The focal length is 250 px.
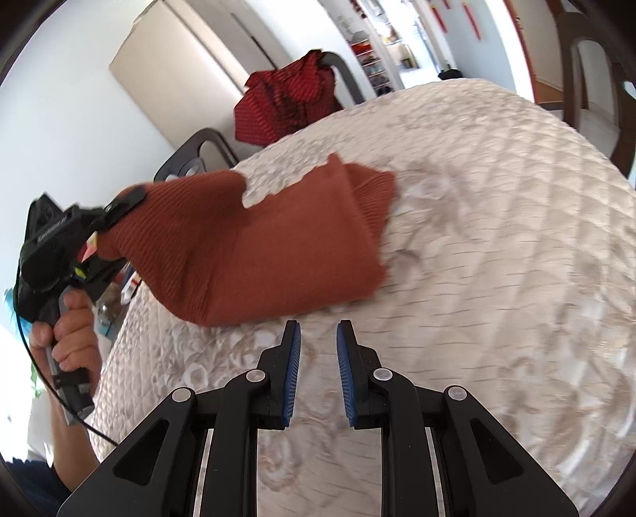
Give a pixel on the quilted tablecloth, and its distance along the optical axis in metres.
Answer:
(497, 247), 0.120 metres

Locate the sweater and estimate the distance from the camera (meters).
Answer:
[270, 243], 0.195 meters

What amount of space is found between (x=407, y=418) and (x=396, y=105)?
0.459 meters

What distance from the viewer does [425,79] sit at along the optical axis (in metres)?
2.650

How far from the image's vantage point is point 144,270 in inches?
6.54

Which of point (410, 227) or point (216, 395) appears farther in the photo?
point (410, 227)

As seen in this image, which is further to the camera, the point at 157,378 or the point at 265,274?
the point at 157,378

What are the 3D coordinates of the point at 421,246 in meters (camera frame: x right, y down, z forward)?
(0.071, -0.012, 0.154)

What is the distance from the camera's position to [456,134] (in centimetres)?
21.1

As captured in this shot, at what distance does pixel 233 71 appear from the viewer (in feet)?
2.517

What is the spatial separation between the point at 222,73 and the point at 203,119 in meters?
0.263

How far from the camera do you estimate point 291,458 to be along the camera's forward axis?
0.351 feet

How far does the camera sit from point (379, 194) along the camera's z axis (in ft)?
0.632

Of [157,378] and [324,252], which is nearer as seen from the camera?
[324,252]

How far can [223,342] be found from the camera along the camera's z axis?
0.657 ft

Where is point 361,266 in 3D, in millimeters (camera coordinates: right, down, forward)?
(28, 1, 147)

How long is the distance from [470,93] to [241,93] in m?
0.967

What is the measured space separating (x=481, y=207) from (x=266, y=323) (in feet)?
0.616

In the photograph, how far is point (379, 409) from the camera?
63 millimetres
